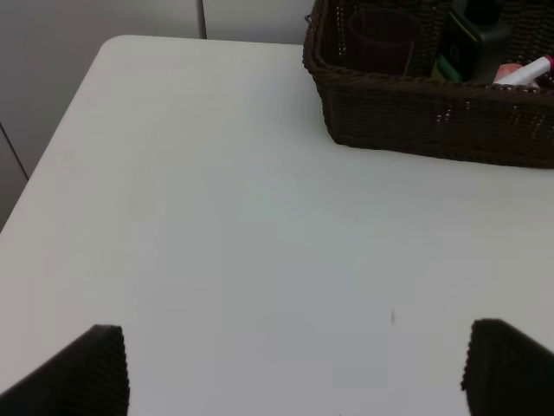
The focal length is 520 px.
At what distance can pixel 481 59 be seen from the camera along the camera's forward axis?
499 mm

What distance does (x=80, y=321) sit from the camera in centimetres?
41.9

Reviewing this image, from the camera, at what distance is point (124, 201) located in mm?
502

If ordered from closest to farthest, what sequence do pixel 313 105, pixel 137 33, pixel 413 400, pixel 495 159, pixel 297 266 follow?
pixel 413 400, pixel 297 266, pixel 495 159, pixel 313 105, pixel 137 33

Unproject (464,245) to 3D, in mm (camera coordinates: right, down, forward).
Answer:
(166, 35, 467)

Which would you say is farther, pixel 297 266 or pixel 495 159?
pixel 495 159

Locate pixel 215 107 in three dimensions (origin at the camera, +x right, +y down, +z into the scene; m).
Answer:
(-0.069, -0.111, 0.594)

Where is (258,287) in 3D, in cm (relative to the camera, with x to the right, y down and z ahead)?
(-1.5, 6.8, 43.9)

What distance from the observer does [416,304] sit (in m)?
0.429

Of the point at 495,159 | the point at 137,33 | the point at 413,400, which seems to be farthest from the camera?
the point at 137,33

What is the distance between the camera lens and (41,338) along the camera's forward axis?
0.410 metres

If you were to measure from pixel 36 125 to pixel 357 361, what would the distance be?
0.722m

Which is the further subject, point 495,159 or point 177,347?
point 495,159

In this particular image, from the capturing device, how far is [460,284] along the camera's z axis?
44.2 centimetres

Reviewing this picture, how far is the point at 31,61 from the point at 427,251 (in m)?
0.640

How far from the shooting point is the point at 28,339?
0.409m

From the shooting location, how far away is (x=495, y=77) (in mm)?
522

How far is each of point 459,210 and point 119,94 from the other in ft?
1.284

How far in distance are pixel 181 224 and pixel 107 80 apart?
0.245 meters

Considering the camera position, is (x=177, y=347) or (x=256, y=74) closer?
(x=177, y=347)

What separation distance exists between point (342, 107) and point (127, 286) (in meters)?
0.255

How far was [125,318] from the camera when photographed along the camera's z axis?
420 millimetres
